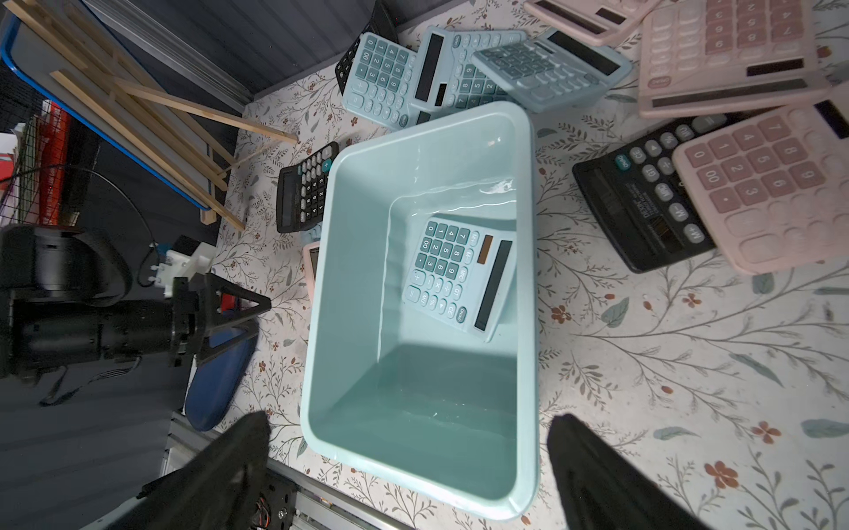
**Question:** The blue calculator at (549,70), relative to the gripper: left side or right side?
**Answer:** Right

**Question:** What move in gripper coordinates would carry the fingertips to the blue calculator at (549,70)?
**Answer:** 155 millimetres right / 117 millimetres up / 333 millimetres forward

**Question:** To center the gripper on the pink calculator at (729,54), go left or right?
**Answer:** Right

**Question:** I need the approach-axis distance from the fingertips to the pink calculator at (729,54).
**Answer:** 279 millimetres

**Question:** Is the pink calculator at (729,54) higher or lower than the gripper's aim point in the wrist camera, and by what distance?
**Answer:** 125 millimetres up

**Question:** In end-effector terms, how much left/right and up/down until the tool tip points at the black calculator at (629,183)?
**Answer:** 217 millimetres right / 19 millimetres up

